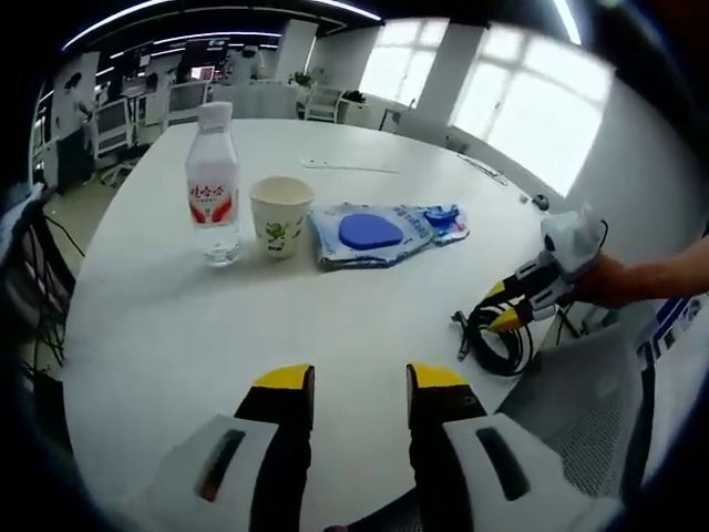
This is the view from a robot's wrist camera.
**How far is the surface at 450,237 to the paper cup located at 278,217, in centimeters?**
I'd say 32.4 cm.

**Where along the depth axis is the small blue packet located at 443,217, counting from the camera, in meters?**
It's roughly 0.442 m from the lens.

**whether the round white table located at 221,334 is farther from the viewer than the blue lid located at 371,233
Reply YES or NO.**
NO

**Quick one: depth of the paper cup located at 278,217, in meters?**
It's about 0.229 m away.

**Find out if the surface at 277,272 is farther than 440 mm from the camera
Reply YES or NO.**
NO

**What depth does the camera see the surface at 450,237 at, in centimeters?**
Roughly 42.6 cm from the viewpoint.

